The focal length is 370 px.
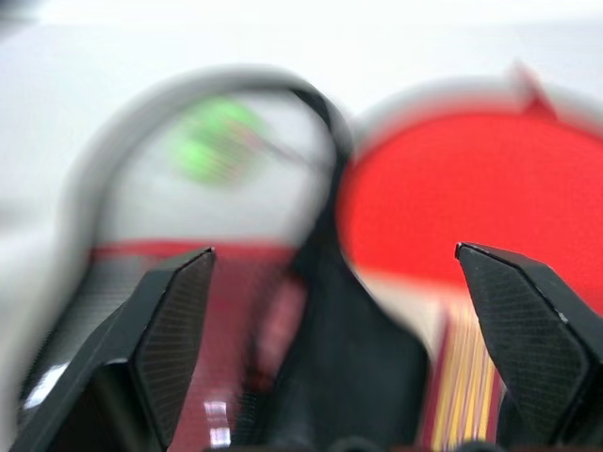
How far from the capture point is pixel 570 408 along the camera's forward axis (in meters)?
0.06

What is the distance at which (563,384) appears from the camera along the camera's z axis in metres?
0.07

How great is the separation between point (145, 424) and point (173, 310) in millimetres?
21

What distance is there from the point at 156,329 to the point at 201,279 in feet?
0.09

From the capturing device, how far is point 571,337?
0.206 ft

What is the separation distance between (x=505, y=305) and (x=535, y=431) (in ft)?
0.08

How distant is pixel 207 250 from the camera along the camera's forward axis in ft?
0.34

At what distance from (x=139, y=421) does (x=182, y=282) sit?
0.091ft

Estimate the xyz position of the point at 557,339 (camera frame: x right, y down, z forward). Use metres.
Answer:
(0.047, 0.021, 0.066)

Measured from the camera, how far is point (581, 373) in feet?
0.20

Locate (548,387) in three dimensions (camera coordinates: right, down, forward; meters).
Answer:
(0.047, 0.030, 0.069)

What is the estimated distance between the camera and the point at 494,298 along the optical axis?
89mm

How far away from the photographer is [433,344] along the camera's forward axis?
0.20 m

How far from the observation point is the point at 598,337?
6.2cm

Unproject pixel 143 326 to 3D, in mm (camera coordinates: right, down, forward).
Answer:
(-27, 18, 66)

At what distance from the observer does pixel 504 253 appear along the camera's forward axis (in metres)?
0.09
